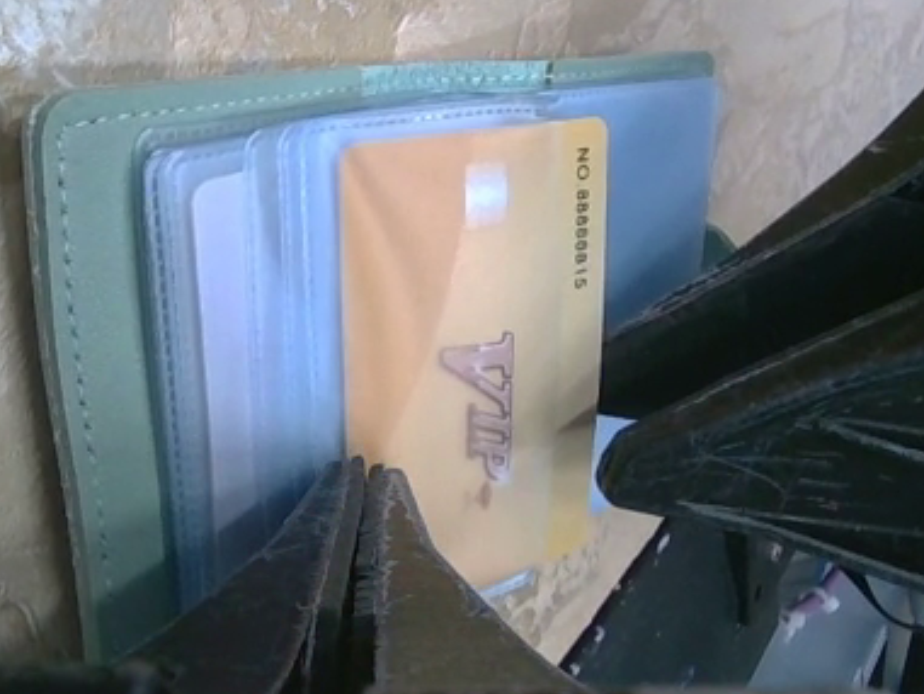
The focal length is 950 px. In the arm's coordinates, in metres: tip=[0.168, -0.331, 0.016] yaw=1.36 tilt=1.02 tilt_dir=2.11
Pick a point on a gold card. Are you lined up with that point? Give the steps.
Gold card: pixel (476, 231)
Going straight down, the gripper lands at: (304, 467)
Gap right in the picture ~ 0.018 m
Gap up in the picture ~ 0.039 m
Picture right, in the arm's axes = (cos(yaw), sin(yaw)) = (cos(1.36), sin(1.36)) = (0.209, 0.978)
Picture up, in the arm's axes = (-sin(yaw), cos(yaw)) = (-0.978, 0.209)
Move = gap right * picture right + gap up * picture up = 0.018 * (0.209, 0.978) + 0.039 * (-0.978, 0.209) = (-0.034, 0.026) m
Goal = tip + move = (0.168, -0.331) + (-0.034, 0.026) = (0.134, -0.305) m
Distance to move = sqrt((-0.034)**2 + 0.026**2) = 0.043 m
Lined up (within 0.02 m)? 0.043 >= 0.02, so no
